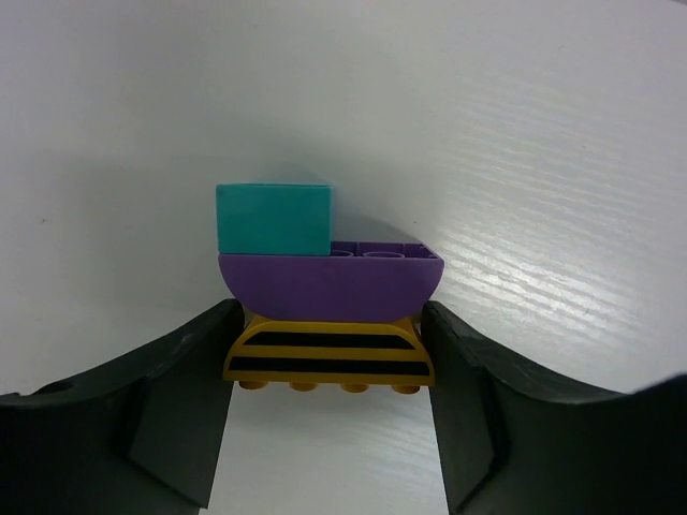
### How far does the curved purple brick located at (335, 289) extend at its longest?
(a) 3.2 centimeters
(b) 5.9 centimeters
b

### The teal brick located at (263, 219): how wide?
1.9 centimeters

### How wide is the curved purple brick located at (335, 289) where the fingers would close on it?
1.8 centimeters

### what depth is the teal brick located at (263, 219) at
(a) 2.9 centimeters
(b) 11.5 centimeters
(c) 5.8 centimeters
b

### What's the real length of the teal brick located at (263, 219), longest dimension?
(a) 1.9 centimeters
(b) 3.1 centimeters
b

